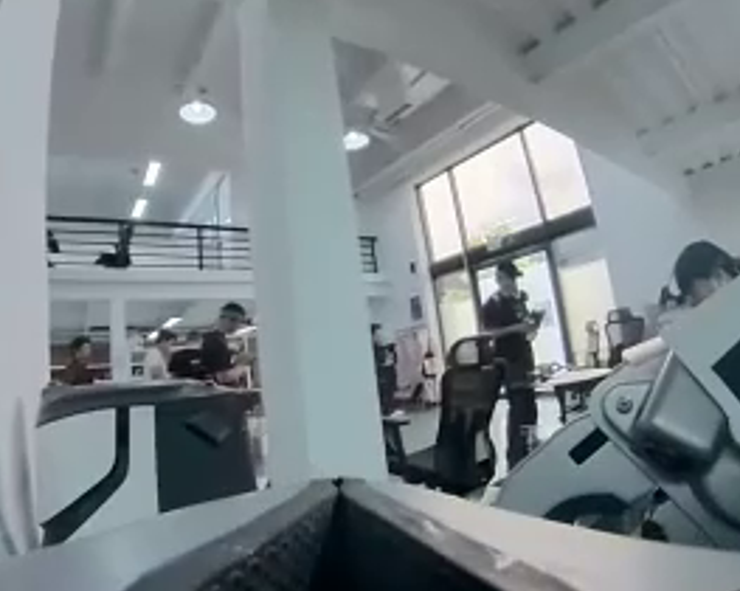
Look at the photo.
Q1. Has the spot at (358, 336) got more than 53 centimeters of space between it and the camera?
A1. yes

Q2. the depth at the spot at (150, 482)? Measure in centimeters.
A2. 107.9 centimeters

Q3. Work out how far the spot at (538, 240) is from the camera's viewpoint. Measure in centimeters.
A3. 595.5 centimeters

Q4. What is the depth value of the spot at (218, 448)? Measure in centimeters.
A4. 120.6 centimeters

